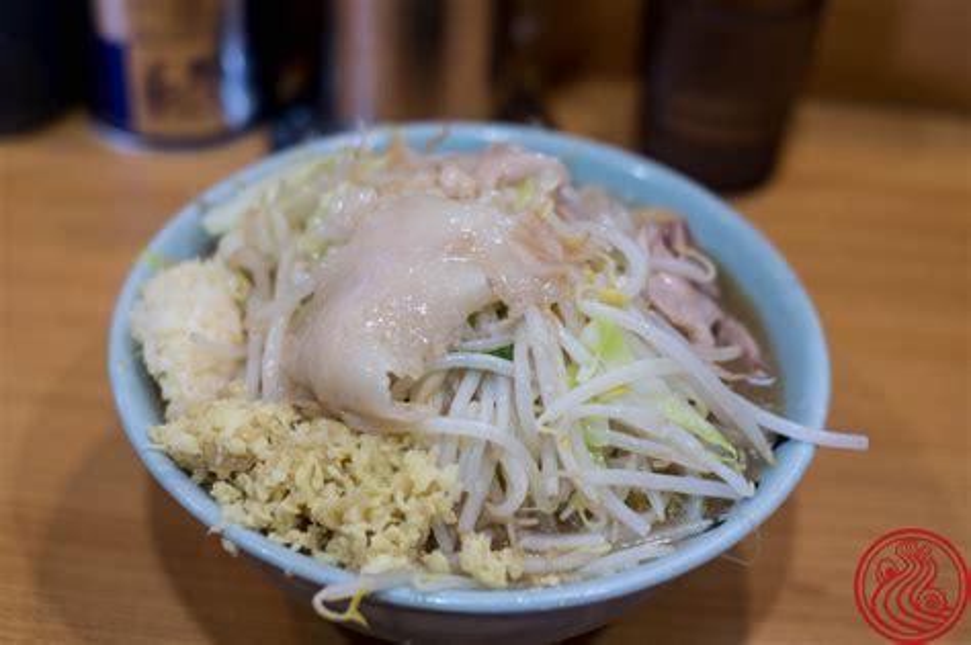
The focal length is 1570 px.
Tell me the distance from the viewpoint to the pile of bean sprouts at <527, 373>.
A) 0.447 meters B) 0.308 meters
A
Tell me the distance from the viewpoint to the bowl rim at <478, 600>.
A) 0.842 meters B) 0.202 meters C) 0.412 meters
C
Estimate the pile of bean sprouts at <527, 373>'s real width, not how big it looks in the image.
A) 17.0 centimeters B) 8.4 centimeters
A
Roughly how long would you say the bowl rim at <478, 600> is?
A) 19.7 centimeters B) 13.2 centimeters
A
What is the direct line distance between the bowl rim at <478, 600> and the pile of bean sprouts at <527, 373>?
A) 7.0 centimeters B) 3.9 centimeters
A
